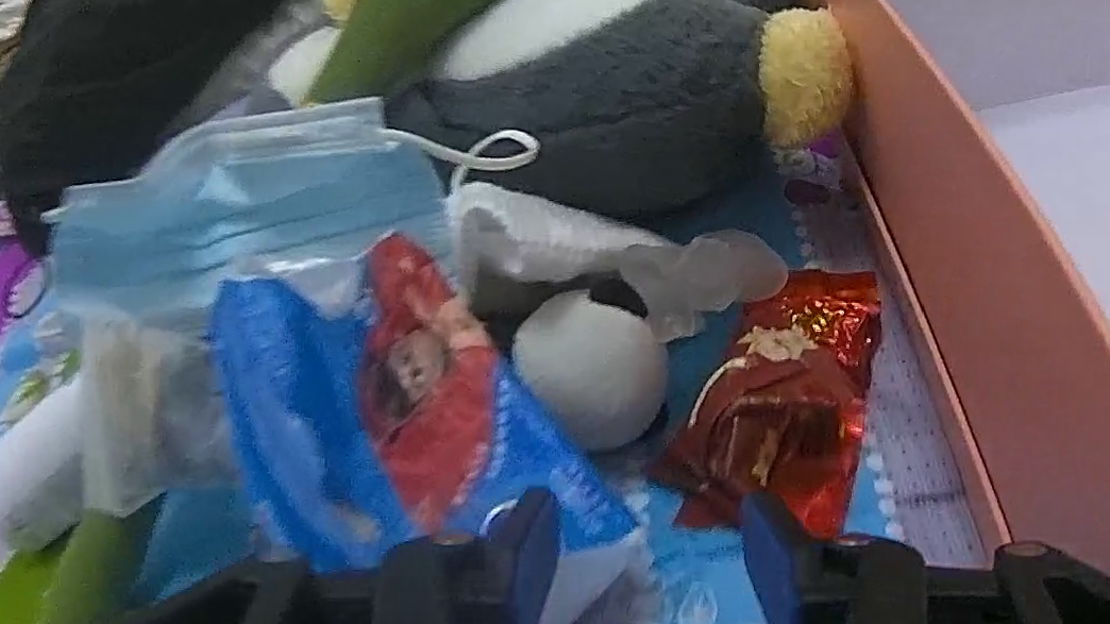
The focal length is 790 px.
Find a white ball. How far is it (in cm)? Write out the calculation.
Location: (589, 361)
Edge pixels: (545, 303), (647, 429)
Apparent size = √((647 - 545)² + (429 - 303)²) = 162 px
Actual size ≈ 5.4 cm
Depth = focal length · actual size / apparent size = 790 · 5.4 / 162 = 26.3 cm
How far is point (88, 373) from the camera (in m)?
0.243
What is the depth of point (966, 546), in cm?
21.5
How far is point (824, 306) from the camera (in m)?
0.277
